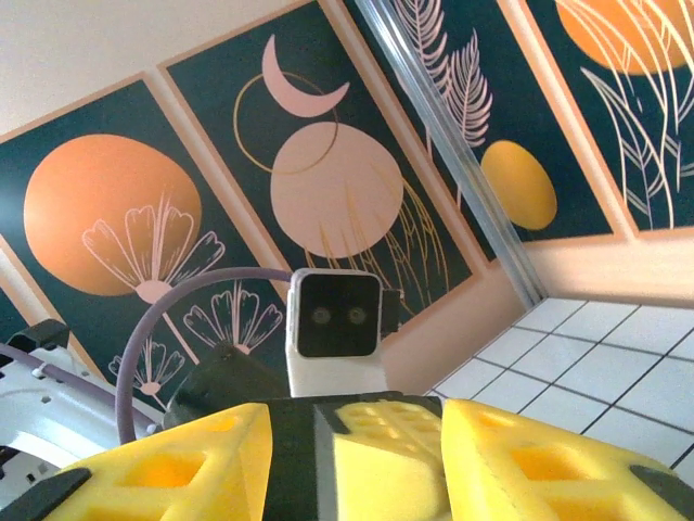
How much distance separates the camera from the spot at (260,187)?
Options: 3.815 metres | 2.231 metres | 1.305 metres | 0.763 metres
0.763 metres
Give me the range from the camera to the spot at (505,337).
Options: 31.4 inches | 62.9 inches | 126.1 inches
31.4 inches
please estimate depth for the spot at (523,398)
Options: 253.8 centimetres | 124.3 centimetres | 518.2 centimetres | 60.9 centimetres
60.9 centimetres
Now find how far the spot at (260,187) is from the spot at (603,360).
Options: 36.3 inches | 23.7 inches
23.7 inches
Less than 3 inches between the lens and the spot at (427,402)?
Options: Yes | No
No
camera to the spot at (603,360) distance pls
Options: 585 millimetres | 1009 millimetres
585 millimetres
